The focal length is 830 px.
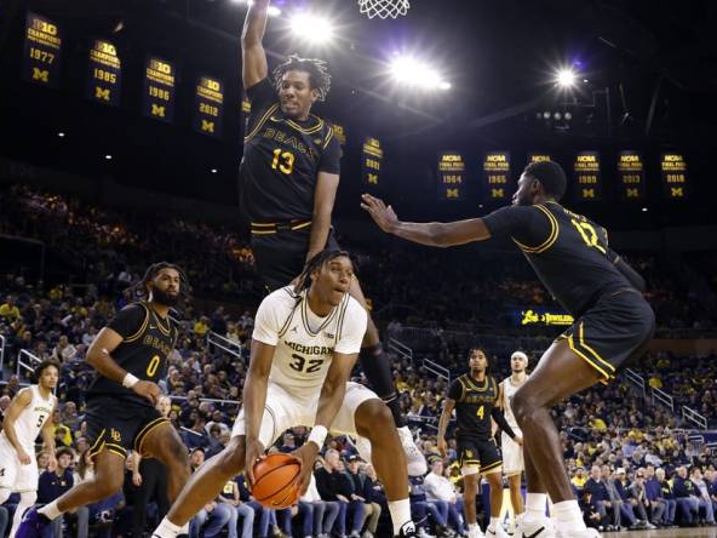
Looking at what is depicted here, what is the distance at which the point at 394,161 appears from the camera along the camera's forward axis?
3343cm

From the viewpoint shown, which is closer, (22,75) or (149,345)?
(149,345)

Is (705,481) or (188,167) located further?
(188,167)

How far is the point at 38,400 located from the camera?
8.25m

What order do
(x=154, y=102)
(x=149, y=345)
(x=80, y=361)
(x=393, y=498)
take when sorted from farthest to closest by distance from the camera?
(x=154, y=102) → (x=80, y=361) → (x=149, y=345) → (x=393, y=498)

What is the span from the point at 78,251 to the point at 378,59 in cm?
1064

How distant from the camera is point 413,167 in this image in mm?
34116

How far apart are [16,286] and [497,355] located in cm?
1639

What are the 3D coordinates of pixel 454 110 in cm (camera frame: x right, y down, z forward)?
(337, -555, 2940)

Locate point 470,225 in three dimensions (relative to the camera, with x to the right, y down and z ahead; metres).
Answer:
(0.64, -0.25, 4.81)

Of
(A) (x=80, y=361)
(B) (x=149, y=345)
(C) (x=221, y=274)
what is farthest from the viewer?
(C) (x=221, y=274)

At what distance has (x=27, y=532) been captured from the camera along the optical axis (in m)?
5.83

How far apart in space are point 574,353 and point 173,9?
19.3 metres

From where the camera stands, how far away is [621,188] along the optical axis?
34534 mm

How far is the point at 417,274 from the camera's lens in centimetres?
3421

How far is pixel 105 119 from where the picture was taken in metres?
24.1

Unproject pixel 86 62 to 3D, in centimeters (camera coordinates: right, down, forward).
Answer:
(-717, -544, 2179)

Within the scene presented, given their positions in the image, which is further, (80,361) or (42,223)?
(42,223)

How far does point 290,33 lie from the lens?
22.2 meters

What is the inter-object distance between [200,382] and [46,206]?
13.0 meters

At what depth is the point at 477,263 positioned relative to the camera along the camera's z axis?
36.5 metres

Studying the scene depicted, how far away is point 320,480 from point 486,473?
3265mm

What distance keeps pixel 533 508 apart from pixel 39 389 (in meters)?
5.26
